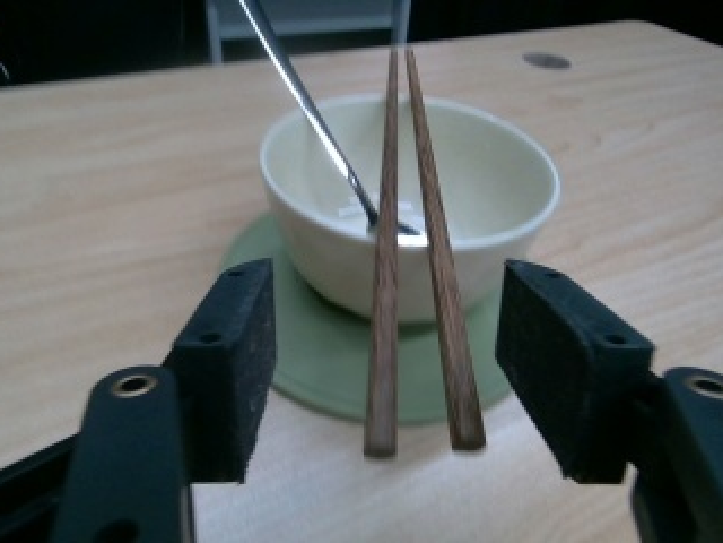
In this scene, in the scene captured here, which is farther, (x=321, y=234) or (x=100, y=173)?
(x=100, y=173)

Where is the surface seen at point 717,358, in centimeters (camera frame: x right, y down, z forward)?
(16.1, 3.9, 22.8)

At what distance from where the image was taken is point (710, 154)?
0.384 m

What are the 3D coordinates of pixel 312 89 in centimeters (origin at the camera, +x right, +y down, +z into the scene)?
(-4.2, -15.6, 41.7)

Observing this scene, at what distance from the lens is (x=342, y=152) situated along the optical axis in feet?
0.807

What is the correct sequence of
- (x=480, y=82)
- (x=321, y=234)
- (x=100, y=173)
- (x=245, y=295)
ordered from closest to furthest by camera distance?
(x=245, y=295)
(x=321, y=234)
(x=100, y=173)
(x=480, y=82)

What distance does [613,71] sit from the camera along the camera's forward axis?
515 mm

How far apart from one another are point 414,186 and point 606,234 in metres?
0.124

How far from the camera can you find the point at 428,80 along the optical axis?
1.483ft

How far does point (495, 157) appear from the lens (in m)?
0.232

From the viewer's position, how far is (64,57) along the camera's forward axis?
1341 mm

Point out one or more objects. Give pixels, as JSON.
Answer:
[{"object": "bowl", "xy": [410, 197]}, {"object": "chopsticks", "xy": [439, 247]}]

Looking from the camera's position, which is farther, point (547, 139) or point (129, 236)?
point (547, 139)

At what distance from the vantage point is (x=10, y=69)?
1.191 metres

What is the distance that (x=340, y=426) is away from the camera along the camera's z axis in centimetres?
18.5

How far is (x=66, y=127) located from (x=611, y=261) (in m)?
0.362

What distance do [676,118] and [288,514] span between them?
454 mm
